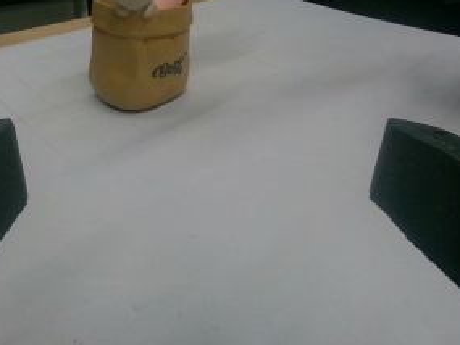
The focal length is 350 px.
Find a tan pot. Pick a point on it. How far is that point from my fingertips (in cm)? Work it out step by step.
Where the fingertips would meet: at (196, 138), depth ~ 10.8 cm
Tan pot: at (139, 55), depth ~ 25.4 cm
Forward = object depth - fingertip depth = 25.4 - 10.8 = 14.6 cm
Right of the fingertips ~ -3.5 cm
Down from the fingertips ~ -6.7 cm
Distance = sqrt(forward**2 + right**2 + down**2) = sqrt(14.6**2 + (-3.5)**2 + (-6.7)**2) = 16.4 cm
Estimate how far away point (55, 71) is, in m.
0.337
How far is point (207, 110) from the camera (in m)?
0.291
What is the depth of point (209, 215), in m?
0.197
